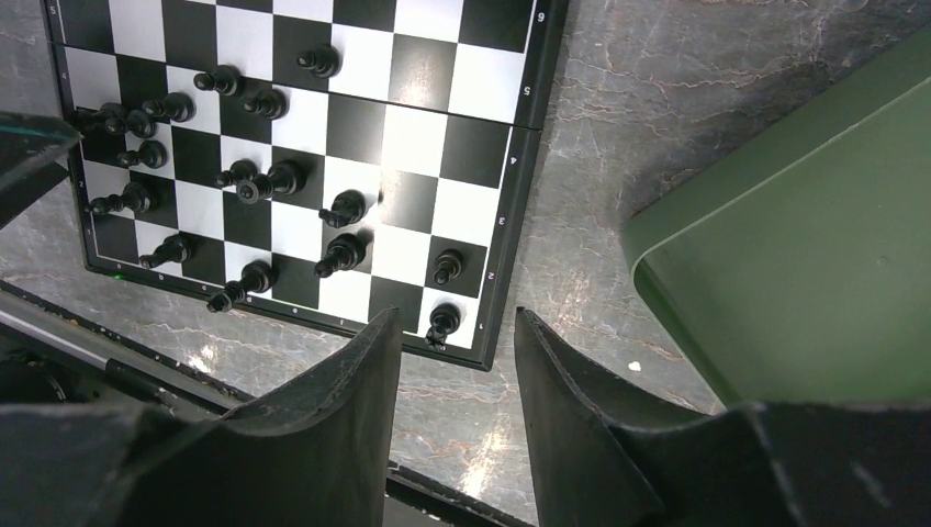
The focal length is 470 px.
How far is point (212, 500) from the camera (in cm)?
4.3
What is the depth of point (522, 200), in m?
0.24
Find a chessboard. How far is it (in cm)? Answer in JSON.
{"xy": [302, 159], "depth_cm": 25.7}
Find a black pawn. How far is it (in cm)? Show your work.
Location: (257, 280)
Edge pixels: (220, 311), (269, 265)
Size in pixels = √((269 - 220)² + (311 - 265)²) = 67 px
Actual size ≈ 4.3 cm
Distance from the camera = focal length × actual size / size in pixels = 470 × 4.3 / 67 = 30.2 cm
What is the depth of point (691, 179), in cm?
23.3
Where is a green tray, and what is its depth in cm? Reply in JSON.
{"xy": [777, 253], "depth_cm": 24.1}
